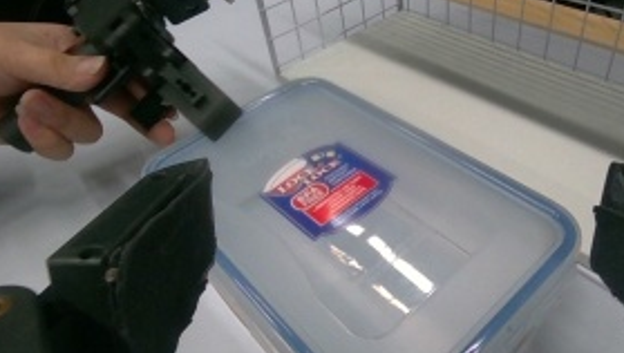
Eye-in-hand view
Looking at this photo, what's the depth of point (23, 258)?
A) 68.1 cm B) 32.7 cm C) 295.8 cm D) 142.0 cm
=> B)
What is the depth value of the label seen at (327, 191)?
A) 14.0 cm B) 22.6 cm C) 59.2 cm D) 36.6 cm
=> B)
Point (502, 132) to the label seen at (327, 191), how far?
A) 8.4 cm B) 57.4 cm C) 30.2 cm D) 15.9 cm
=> D)
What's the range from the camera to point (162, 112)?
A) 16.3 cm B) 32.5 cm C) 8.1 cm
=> B)
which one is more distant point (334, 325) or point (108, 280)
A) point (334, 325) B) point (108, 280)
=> A)
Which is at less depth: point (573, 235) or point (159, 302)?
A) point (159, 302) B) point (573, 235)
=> A)
